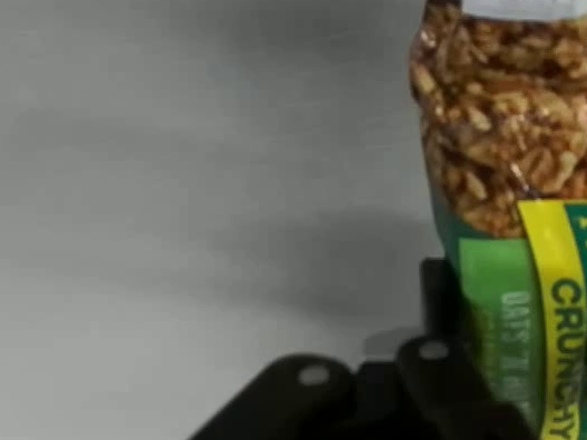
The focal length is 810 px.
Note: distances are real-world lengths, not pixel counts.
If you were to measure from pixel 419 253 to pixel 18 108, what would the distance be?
0.119 m

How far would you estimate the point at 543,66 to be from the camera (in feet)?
0.429

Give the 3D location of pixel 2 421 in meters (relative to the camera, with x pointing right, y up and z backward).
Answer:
(-0.102, -0.072, -0.303)

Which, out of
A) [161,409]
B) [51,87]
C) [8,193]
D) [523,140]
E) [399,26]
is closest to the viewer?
[523,140]

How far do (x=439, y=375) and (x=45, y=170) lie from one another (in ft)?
0.523

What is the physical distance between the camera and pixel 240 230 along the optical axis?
244 mm

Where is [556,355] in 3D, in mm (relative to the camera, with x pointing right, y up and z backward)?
(47, -24, -141)

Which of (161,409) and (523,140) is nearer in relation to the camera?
(523,140)

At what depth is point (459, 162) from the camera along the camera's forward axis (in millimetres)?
138

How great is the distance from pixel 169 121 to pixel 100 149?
0.074ft

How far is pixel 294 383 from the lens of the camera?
4.67 inches

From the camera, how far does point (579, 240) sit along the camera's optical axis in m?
0.136

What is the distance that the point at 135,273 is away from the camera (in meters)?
0.258

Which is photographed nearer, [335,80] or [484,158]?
[484,158]

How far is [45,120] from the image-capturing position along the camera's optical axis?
23.3cm

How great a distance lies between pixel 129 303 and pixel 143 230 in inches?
1.16

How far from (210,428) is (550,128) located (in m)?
0.072

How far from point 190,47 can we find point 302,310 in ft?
0.295

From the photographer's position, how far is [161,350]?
0.899 feet

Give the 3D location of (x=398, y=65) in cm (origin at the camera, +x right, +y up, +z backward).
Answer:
(2.7, 4.0, -20.9)

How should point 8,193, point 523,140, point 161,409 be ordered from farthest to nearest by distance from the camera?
point 161,409 → point 8,193 → point 523,140

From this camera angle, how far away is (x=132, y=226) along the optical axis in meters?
0.248
